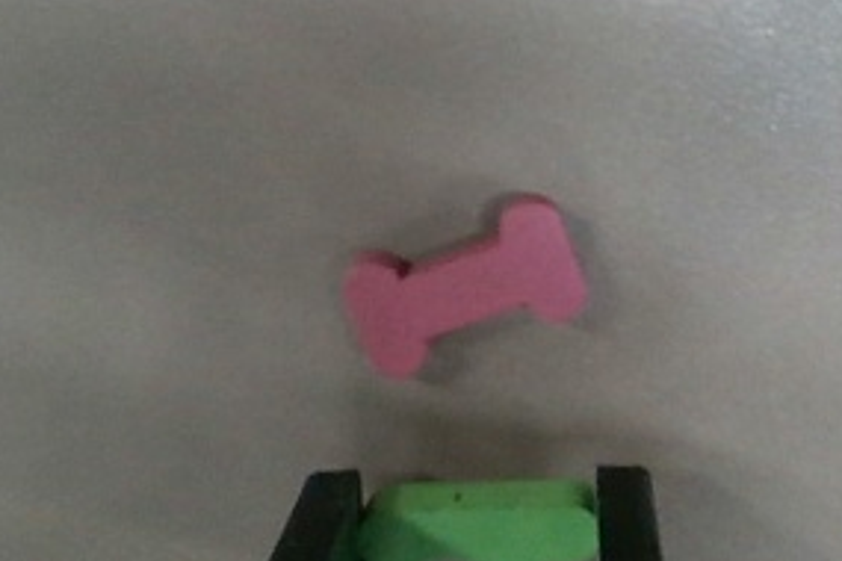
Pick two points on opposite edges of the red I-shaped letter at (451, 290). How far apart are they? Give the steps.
Physical span ≈ 3.2 cm
Opposite edges: (352, 326), (575, 246)
Apparent span = √((575 − 352)² + (326 − 246)²) = 237 px
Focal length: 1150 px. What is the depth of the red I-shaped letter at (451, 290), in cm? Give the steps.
Depth = focal length × physical span / apparent span = 1150 × 3.2 / 237 = 15.5 cm
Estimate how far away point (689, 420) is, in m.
0.16
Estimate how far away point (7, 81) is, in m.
0.16
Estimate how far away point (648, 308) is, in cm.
16.2
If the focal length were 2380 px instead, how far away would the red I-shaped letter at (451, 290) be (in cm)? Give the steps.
Depth = focal length × physical span / apparent span = 2380 × 3.2 / 237 = 32.1 cm
